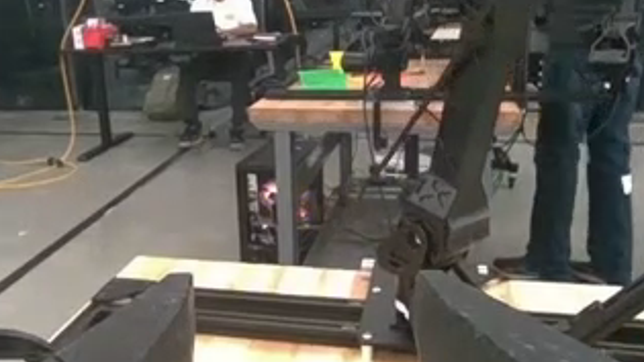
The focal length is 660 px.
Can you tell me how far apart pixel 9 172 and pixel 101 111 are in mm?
908

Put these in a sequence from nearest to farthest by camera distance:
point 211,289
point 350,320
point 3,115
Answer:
point 350,320 → point 211,289 → point 3,115

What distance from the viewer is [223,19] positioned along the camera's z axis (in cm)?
434.6

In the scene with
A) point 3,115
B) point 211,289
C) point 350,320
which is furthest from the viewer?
point 3,115

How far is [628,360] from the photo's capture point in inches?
26.09

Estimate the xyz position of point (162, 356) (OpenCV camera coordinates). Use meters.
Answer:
(-0.019, 0.021, 0.078)

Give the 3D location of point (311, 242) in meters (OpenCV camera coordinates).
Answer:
(-0.049, 0.247, 2.681)

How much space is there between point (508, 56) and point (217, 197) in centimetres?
329.2

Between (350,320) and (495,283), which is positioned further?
(495,283)

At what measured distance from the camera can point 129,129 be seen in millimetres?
5238

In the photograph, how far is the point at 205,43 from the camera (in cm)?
435.2

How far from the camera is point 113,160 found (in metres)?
4.618

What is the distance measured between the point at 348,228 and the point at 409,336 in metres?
2.135

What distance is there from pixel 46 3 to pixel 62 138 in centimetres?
103.2

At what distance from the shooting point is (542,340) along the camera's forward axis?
0.266 ft

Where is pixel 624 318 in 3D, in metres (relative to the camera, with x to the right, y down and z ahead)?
(0.283, 0.129, 0.654)

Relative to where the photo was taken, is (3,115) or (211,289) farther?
(3,115)

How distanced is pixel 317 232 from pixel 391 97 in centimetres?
96.7

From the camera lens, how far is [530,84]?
2.026 m

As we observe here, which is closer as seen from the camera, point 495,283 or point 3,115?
point 495,283

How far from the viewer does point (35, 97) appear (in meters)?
5.008

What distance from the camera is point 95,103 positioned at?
4977mm

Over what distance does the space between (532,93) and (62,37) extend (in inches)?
150.53
